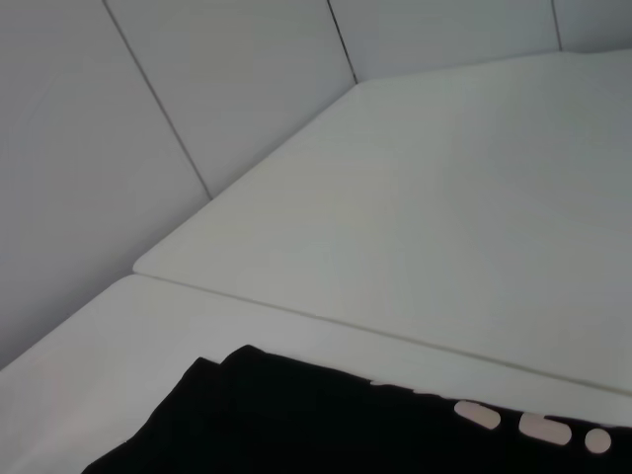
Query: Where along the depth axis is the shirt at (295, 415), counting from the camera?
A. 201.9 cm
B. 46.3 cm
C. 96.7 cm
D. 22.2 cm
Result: B
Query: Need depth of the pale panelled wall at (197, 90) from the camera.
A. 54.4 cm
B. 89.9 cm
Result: B
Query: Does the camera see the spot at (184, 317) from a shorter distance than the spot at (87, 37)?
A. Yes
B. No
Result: A
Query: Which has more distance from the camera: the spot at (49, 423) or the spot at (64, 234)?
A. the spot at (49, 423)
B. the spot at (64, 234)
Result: B
